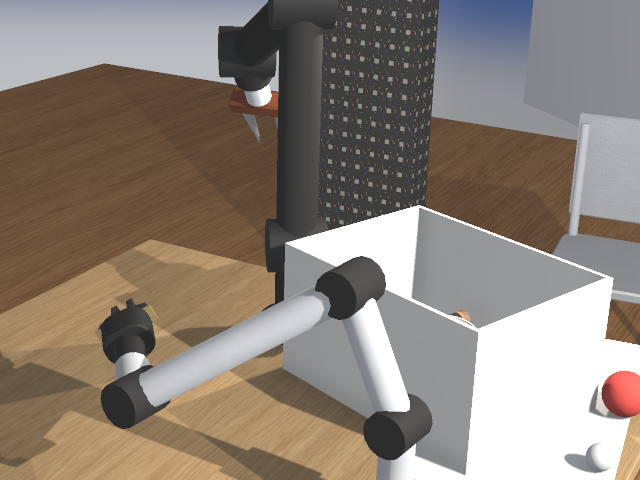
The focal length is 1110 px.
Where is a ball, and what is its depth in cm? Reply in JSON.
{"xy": [622, 393], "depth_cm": 165.6}
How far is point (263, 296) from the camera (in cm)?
207.3
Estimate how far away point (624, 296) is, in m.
3.062
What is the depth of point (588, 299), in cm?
160.7
